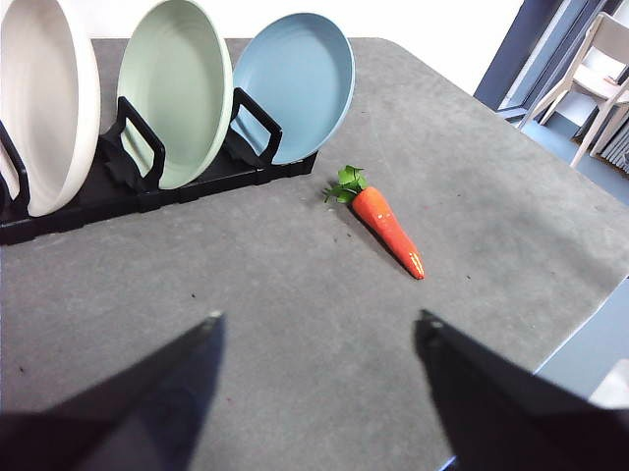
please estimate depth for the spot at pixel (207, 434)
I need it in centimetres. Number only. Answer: 35.1
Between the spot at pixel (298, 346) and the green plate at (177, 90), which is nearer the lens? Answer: spot at pixel (298, 346)
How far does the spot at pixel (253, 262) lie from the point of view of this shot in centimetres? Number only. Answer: 49.1
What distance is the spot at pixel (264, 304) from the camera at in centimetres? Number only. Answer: 45.1
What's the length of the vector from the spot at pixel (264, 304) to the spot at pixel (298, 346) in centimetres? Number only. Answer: 5.8
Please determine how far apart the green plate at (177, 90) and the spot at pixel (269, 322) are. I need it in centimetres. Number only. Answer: 29.0
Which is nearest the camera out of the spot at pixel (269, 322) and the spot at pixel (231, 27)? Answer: spot at pixel (269, 322)
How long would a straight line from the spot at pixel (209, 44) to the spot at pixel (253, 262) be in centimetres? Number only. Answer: 23.3
